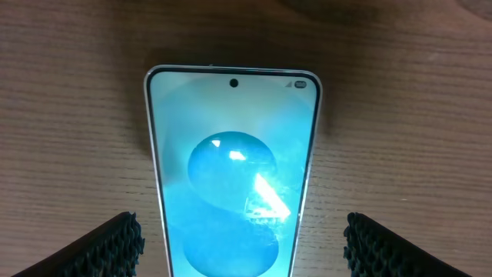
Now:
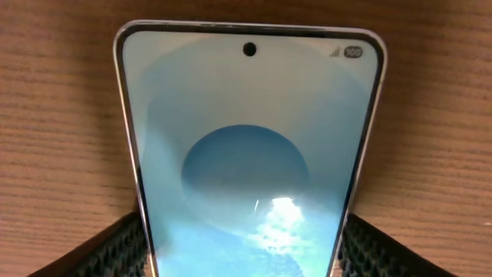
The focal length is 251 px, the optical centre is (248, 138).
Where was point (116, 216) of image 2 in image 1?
[131, 200]
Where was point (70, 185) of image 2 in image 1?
[98, 178]
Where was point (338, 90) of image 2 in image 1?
[286, 109]
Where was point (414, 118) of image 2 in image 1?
[343, 125]
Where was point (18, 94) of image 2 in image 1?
[65, 113]
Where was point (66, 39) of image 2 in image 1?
[101, 76]
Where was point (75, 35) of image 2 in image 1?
[107, 73]
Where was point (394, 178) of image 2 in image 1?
[333, 168]
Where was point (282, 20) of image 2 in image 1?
[248, 63]
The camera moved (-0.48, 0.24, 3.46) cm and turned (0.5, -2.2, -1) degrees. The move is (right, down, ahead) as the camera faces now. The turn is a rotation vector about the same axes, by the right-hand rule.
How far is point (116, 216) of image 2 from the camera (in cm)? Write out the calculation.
Same point in image 1: (131, 200)
Lens distortion: small
Corrected for the turn = (131, 200) rotated by (-0.5, 2.2, 1) degrees = (141, 199)
Shift in x = 141 - 116 = 25 px
Pixels from centre = 141 - 248 = -107 px
Depth = (focal length * move right - pixels from centre * move ahead) / shift = (251 * (-0.48) - (-107) * 3.46) / 25 = (-120.48 - (-370.22)) / 25 = 249.74 / 25 = 10.0 cm
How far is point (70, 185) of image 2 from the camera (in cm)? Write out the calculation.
Same point in image 1: (98, 178)
Lens distortion: small
Corrected for the turn = (98, 178) rotated by (-0.5, 2.2, 1) degrees = (110, 177)
Shift in x = 110 - 70 = 40 px
Pixels from centre = 110 - 248 = -138 px
Depth = (focal length * move right - pixels from centre * move ahead) / shift = (251 * (-0.48) - (-138) * 3.46) / 40 = (-120.48 - (-477.48)) / 40 = 357 / 40 = 8.9 cm
